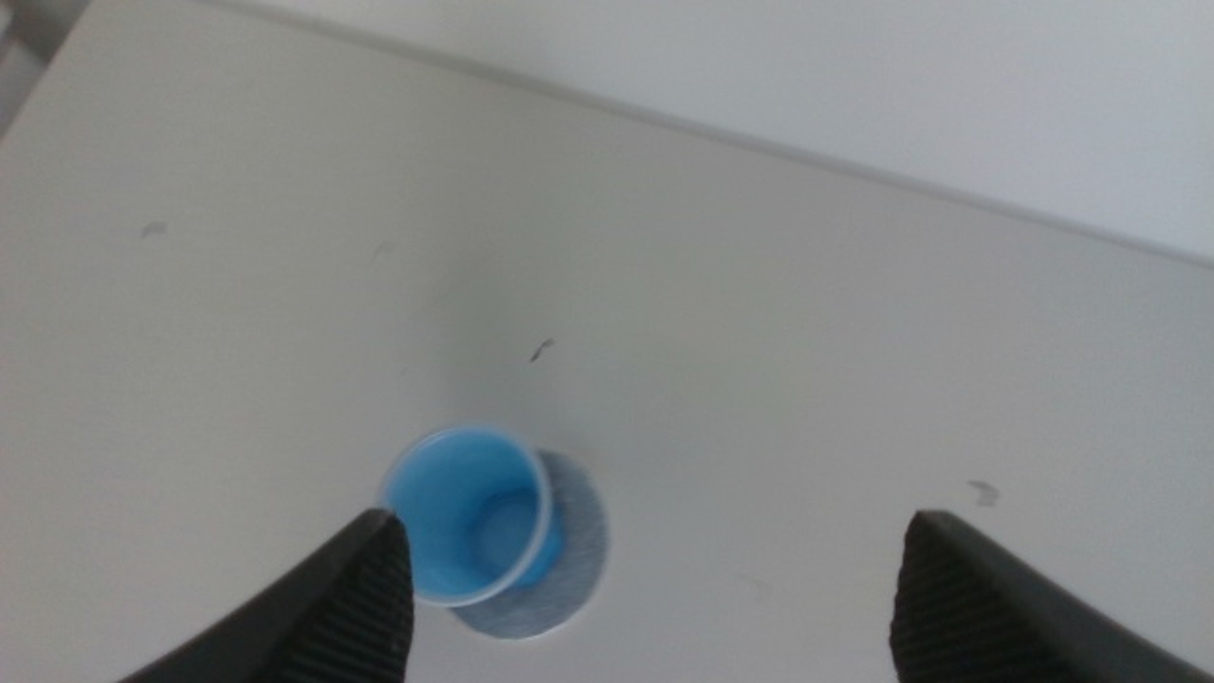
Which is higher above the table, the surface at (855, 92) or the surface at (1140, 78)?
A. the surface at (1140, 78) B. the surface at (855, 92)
A
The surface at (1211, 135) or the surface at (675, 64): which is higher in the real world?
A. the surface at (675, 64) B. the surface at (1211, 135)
B
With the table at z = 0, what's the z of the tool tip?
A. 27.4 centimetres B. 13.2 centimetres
A
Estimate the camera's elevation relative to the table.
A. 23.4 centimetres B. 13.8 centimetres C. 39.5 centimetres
C
